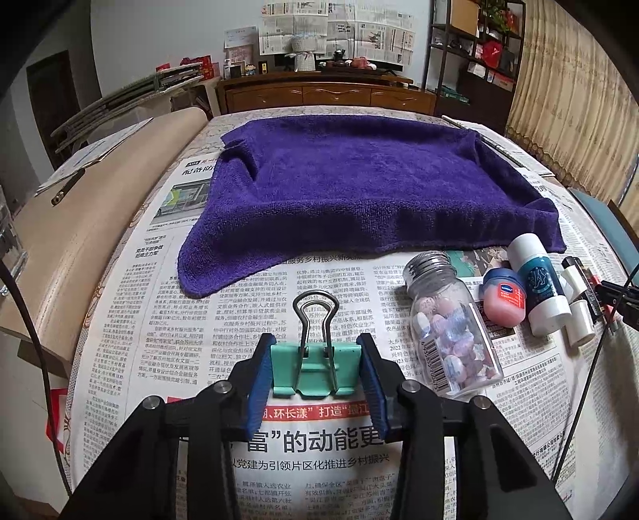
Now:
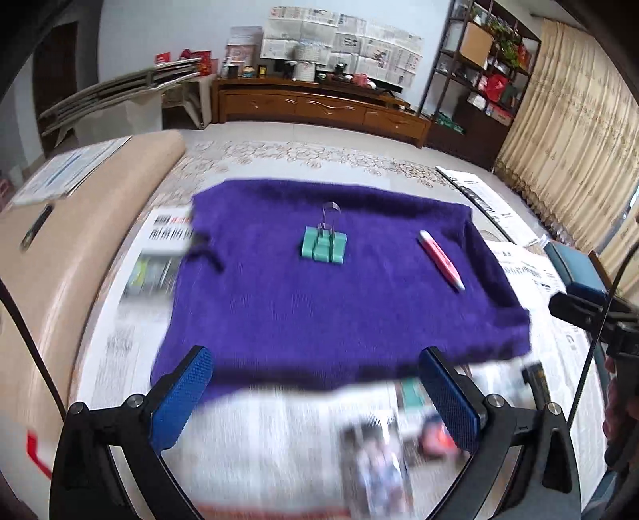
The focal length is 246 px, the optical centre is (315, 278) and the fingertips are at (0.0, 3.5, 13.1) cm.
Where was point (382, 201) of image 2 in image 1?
[395, 127]
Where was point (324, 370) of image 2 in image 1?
[365, 209]
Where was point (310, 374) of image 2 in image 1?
[351, 217]
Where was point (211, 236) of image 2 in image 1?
[244, 141]
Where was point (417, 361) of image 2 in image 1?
[455, 208]
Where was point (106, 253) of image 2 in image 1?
[141, 190]
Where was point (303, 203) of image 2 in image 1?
[324, 133]
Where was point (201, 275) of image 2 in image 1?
[235, 169]
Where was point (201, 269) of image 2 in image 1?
[236, 165]
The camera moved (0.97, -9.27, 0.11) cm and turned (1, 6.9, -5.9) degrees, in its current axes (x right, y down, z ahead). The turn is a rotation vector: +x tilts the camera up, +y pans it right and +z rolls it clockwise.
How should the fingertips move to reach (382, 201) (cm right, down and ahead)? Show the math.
Match in image 1: (395, 127)
Lens distortion: too large to triangulate
Estimated depth ≈ 29.0 cm
Right of the camera ≈ 8.4 cm
Down from the camera ≈ -9.6 cm
Offset = (right, down, depth) - fingertips = (8.4, -9.6, 29.0) - (0.0, 3.5, 13.1) = (8.4, -13.1, 15.9) cm
Would the fingertips close on that exact spot? no
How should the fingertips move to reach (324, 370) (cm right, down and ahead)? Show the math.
Match in image 1: (365, 209)
Lens distortion: small
Without the rotation = (365, 209) rotated by (-1, -6.9, 5.9) degrees = (341, 219)
Disparity in y = 219 - 370 = -151 px
Pixels from centre = 219 - 278 = -59 px
Depth = (focal length * move down - pixels from centre * move ahead) / disparity = (246 * (-9.27) - (-59) * 0.11) / (-151) = (-2280.42 - (-6.49)) / (-151) = -2273.93 / (-151) = 15.1 cm
Right of the camera ≈ 0.6 cm
Down from the camera ≈ 5.9 cm
Offset = (right, down, depth) - fingertips = (0.6, 5.9, 15.1) - (0.0, 3.5, 13.1) = (0.6, 2.4, 2.0) cm
Would the fingertips close on that exact spot? no
